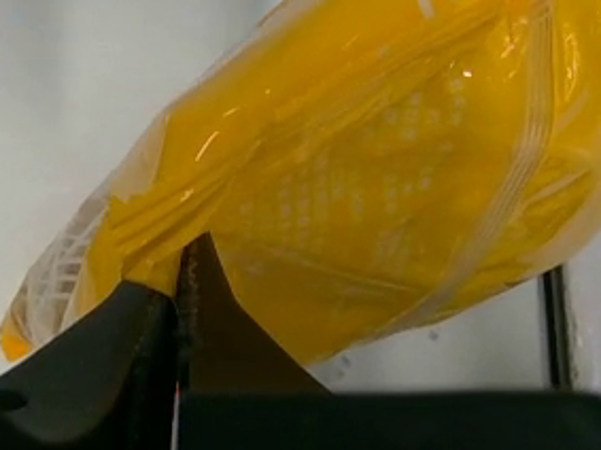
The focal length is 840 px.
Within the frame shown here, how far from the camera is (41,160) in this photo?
35.6 centimetres

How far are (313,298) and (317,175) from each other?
0.033 metres

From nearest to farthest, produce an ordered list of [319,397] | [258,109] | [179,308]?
1. [319,397]
2. [179,308]
3. [258,109]

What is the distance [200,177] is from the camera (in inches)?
5.53

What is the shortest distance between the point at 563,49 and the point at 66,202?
0.244 meters

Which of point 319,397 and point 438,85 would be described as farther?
point 438,85

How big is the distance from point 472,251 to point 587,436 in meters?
0.146

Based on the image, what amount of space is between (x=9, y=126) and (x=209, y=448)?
13.85 inches

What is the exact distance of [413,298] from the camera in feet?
0.599

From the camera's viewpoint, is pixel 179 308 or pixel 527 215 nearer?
pixel 179 308

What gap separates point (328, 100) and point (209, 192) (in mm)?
26

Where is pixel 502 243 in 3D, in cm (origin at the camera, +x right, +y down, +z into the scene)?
(4.2, 0.3, 18.1)

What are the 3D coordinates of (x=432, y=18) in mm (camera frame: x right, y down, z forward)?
(23, -36, 144)

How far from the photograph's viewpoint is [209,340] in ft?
0.312

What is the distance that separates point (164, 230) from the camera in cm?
14.2

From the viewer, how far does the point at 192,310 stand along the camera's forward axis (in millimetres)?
105

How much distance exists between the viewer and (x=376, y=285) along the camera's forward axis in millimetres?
178

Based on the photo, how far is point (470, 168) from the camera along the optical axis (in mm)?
165

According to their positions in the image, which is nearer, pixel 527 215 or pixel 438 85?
pixel 438 85

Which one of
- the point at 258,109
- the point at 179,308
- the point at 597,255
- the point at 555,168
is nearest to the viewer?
the point at 179,308

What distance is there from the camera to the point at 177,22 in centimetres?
37.8

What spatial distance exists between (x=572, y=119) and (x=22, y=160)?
25.6cm

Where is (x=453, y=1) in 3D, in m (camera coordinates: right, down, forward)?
(0.027, -0.039, 0.147)
